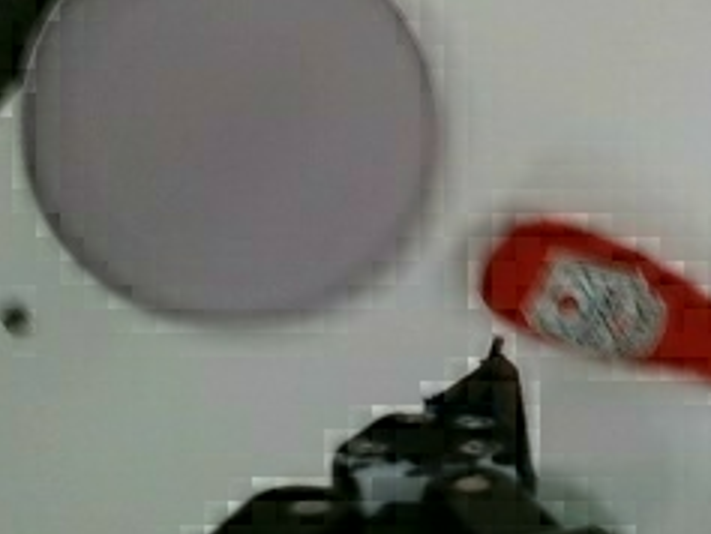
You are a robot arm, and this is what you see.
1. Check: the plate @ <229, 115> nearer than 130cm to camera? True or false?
true
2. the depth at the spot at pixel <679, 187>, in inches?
That's 21.3in.
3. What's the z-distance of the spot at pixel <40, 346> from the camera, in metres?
Roughly 0.571m.
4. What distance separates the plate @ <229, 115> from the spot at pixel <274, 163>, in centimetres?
It comes to 3.6cm.
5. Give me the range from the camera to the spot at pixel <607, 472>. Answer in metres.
The camera is 0.557m from the spot at pixel <607, 472>.
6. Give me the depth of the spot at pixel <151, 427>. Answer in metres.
The camera is 0.574m from the spot at pixel <151, 427>.
